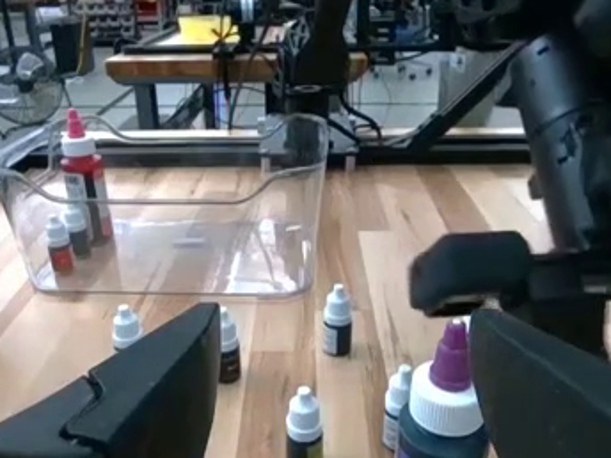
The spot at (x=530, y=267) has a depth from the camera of 230 mm.
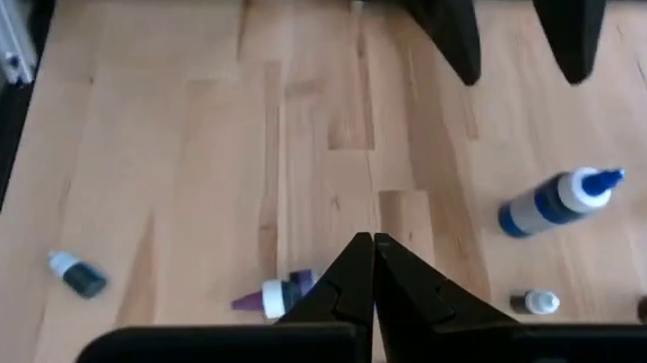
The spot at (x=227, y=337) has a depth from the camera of 36 mm.
